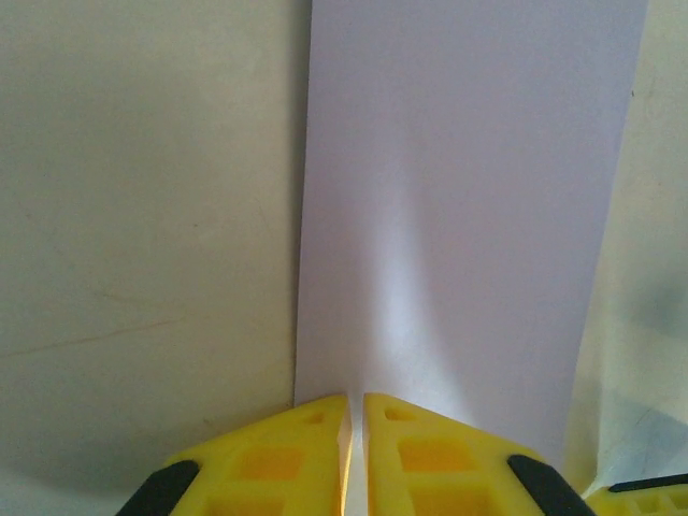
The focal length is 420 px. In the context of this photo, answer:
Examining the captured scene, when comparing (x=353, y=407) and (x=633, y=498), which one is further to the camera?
(x=633, y=498)

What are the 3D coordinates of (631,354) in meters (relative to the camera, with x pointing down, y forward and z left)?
(0.036, 0.155, -0.106)

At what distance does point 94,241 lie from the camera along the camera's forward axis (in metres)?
0.062

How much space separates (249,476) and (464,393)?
6.8 centimetres

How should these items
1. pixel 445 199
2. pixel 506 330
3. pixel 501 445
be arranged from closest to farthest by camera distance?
1. pixel 501 445
2. pixel 445 199
3. pixel 506 330

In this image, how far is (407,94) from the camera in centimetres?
8.2

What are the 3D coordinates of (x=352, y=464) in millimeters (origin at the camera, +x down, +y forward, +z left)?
(49, 98, -2)

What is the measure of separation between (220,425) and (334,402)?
0.072 ft

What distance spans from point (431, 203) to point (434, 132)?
15mm

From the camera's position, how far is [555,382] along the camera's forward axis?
13.4 cm

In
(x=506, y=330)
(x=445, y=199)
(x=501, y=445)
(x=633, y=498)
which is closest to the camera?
(x=501, y=445)

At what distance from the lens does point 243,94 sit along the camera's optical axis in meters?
0.067

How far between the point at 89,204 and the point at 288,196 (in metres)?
0.031

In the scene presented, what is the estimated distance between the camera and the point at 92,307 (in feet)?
0.209

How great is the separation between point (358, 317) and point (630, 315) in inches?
4.51

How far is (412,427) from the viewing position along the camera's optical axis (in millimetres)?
73

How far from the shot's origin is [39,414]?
6.4 centimetres

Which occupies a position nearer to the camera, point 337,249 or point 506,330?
point 337,249

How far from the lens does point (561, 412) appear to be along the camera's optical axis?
0.460 ft

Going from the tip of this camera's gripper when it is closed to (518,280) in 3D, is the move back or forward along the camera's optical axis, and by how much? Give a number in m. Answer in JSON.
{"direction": "forward", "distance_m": 0.019}

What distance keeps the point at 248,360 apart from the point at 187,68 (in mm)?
50

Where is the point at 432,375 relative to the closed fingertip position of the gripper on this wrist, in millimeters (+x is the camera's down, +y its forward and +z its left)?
(-6, 11, -20)

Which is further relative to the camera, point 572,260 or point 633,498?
point 633,498

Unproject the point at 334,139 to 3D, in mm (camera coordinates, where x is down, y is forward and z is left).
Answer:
(-21, 77, 2)

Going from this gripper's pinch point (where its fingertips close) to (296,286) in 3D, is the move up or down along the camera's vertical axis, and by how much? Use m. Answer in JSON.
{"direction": "up", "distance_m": 0.029}

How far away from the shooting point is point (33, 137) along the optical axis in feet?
0.182

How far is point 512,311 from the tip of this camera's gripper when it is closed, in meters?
0.052
